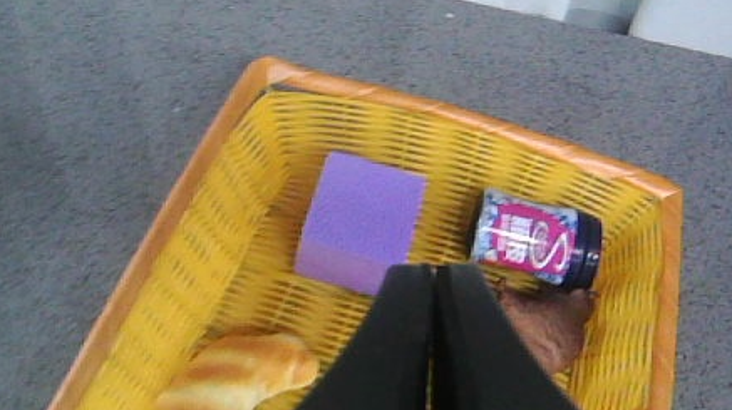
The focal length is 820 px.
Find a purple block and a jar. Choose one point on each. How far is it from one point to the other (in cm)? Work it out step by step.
Purple block: at (366, 201), depth ≈ 47.3 cm
Jar: at (551, 243), depth ≈ 49.9 cm
Gap in the image plane ≈ 11.4 cm
Depth gap = 49.9 - 47.3 = 2.6 cm
Straight-line distance = sqrt(gap in the image plane^2 + depth gap^2) = sqrt(11.4^2 + 2.6^2) = 11.7 cm
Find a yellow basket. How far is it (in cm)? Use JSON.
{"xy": [210, 270], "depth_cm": 47.4}
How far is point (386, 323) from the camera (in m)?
0.091
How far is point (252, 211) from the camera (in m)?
0.511
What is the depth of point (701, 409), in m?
0.506
